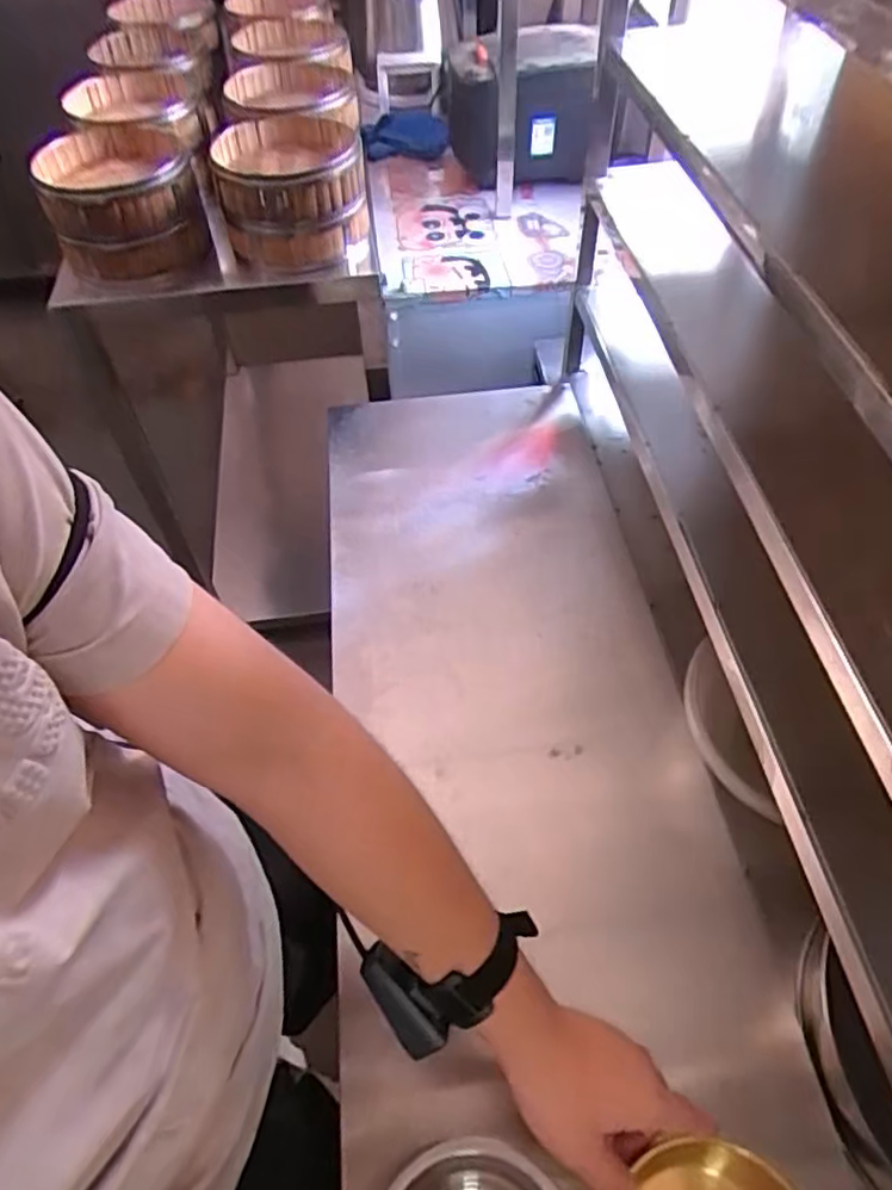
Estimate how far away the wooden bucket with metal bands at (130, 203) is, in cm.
105.1
